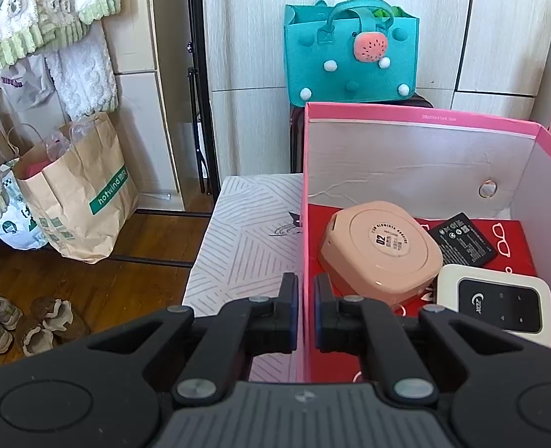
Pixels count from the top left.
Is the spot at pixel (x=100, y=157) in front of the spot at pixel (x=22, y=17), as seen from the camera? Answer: No.
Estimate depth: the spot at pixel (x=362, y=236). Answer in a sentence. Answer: It's 0.233m away.
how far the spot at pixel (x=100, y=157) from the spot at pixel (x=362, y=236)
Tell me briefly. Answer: Just about 0.890m.
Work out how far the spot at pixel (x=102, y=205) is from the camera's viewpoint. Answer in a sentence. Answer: That's 0.935m.
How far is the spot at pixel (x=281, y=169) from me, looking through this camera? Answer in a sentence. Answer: That's 1.113m.
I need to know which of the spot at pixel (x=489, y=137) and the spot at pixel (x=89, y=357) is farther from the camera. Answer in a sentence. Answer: The spot at pixel (x=489, y=137), it's more distant.
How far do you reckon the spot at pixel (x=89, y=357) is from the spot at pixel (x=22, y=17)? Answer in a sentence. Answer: It's about 0.779m.
